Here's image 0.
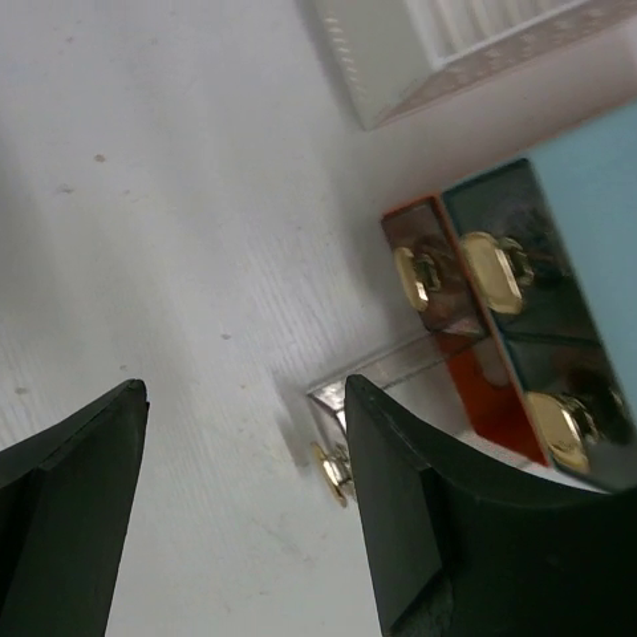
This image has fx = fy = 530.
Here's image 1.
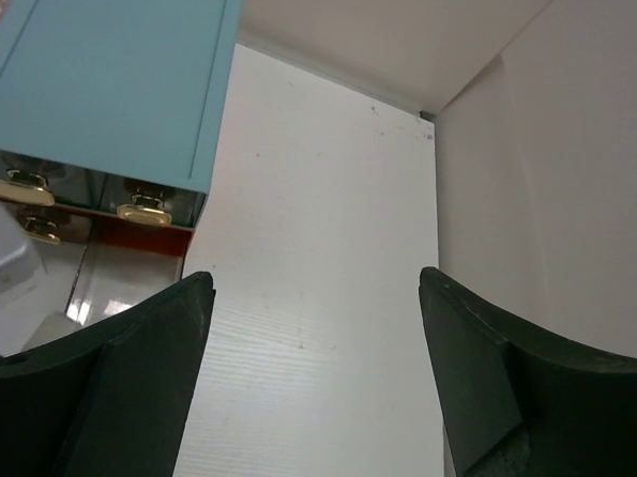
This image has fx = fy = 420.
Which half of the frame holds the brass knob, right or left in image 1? Left
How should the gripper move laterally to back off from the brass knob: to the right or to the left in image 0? Left
